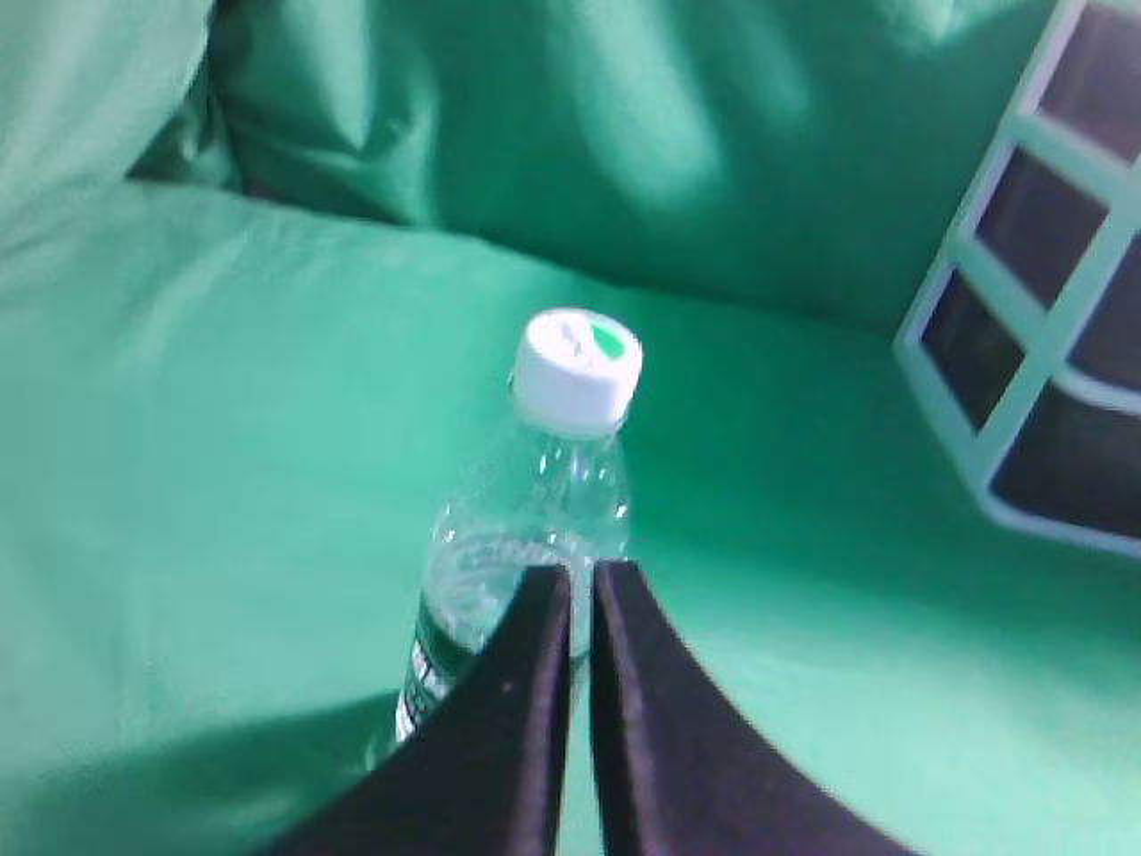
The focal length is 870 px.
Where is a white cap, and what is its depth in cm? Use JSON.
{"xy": [578, 371], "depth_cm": 21.8}
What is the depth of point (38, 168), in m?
0.55
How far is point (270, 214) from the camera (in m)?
0.69
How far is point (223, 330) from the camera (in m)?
0.53
